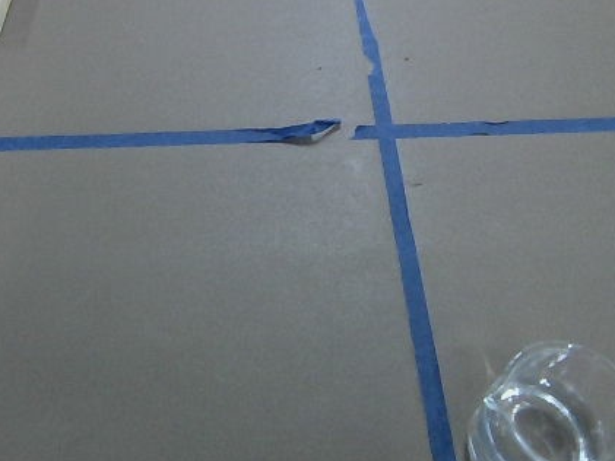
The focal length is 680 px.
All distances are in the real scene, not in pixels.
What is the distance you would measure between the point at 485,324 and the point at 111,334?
7.02 inches

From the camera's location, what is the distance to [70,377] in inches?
12.09

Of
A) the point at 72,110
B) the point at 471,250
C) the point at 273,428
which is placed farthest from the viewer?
the point at 72,110

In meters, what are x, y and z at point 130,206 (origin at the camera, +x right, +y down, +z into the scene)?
(-0.095, -0.013, 0.357)

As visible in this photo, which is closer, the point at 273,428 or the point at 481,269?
the point at 273,428

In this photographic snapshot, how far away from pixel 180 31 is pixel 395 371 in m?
0.255

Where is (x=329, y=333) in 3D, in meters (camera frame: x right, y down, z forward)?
(0.010, 0.049, 0.327)

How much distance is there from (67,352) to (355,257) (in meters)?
0.148

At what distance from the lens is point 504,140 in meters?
0.395

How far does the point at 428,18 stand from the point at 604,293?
0.209 meters

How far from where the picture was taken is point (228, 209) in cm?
36.0

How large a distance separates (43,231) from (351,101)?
19.2 centimetres

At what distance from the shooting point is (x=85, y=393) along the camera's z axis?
0.996 feet

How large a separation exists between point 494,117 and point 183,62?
0.192 meters

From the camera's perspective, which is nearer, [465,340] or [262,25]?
[465,340]

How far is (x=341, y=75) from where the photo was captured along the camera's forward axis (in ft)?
1.365

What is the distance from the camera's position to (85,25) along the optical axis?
0.427m

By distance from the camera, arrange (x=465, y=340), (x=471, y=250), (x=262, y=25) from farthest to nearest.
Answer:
(x=262, y=25), (x=471, y=250), (x=465, y=340)

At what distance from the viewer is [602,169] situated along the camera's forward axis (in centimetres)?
38.8

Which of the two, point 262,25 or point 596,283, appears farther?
point 262,25

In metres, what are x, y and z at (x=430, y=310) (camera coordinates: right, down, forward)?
(0.059, 0.038, 0.337)

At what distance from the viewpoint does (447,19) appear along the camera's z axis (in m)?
0.447

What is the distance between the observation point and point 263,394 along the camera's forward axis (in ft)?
1.014
